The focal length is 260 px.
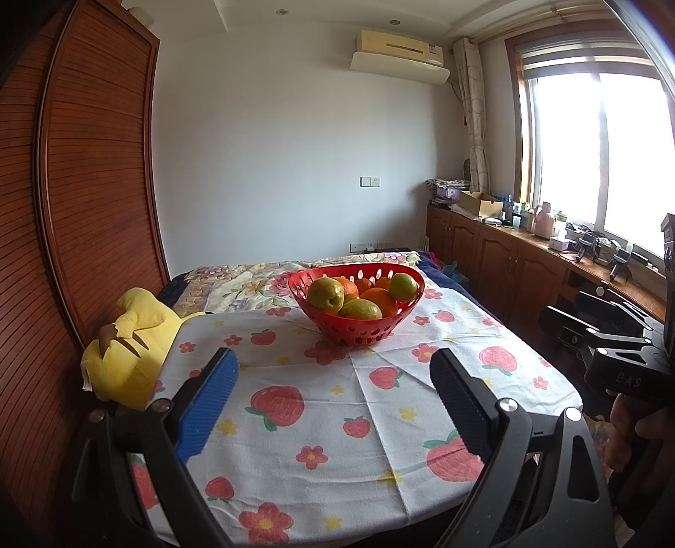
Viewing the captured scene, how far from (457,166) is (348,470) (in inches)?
104.05

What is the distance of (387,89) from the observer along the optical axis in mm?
1792

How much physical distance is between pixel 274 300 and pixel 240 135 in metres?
1.499

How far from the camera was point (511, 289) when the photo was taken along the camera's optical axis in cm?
138.5

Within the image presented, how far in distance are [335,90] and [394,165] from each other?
0.856 m

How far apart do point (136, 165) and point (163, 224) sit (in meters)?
1.288

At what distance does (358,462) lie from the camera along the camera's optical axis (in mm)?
242

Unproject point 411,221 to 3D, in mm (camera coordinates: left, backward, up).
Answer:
(-730, -2360, 554)

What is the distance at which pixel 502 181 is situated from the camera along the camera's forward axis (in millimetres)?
1719

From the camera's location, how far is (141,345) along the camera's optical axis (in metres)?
0.524

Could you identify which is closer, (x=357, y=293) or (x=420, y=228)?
(x=357, y=293)

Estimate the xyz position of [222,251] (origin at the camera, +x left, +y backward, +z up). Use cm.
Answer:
(101.7, -216.3, 25.9)

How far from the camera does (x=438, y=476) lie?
21.4 cm

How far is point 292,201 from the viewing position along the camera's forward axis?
2.106 m

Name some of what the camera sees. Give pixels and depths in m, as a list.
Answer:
- yellow plush toy (127,350): 0.461 m
- yellow-green pear (325,293): 0.374 m
- green apple (403,287): 0.439 m
- strawberry-print cloth (321,405): 0.327 m
- red perforated basket (359,333): 0.394 m

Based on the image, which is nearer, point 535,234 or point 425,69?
point 535,234

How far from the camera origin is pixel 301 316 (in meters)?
0.540
